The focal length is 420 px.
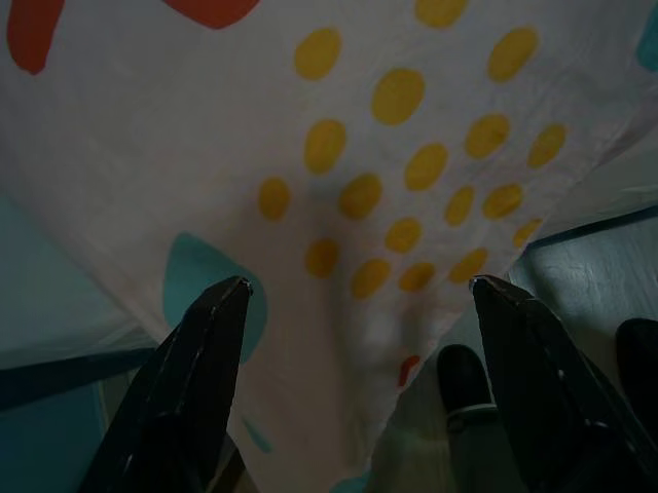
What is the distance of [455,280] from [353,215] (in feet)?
0.177

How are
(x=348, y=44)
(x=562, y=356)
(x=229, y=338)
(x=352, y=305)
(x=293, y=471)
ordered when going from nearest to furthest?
1. (x=562, y=356)
2. (x=229, y=338)
3. (x=348, y=44)
4. (x=352, y=305)
5. (x=293, y=471)

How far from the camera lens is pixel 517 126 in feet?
0.475

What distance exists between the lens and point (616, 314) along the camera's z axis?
1.997ft

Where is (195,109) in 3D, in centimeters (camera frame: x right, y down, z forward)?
(-4.9, -4.9, 15.1)

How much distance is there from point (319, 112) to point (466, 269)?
8.6 cm

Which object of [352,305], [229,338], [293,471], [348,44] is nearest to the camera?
[229,338]

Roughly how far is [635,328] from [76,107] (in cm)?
70.3

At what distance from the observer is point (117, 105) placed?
163 millimetres

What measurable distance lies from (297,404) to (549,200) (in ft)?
0.449

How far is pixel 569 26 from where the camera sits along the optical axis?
13.7 centimetres

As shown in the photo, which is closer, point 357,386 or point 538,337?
point 538,337

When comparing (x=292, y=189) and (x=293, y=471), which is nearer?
(x=292, y=189)

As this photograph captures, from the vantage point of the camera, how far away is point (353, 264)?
0.162 m

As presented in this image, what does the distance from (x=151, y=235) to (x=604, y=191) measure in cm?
24.2

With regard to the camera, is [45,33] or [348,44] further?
[45,33]

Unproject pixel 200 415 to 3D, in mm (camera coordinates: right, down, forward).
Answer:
(-24, 31, 75)

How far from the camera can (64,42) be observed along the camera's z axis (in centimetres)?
16.7

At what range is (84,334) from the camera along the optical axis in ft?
1.140

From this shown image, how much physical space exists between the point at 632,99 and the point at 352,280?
0.129 meters

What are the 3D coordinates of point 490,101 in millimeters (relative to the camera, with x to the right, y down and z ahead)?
(52, -48, 138)

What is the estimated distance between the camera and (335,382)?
0.183 meters

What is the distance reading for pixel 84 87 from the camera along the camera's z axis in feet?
0.547
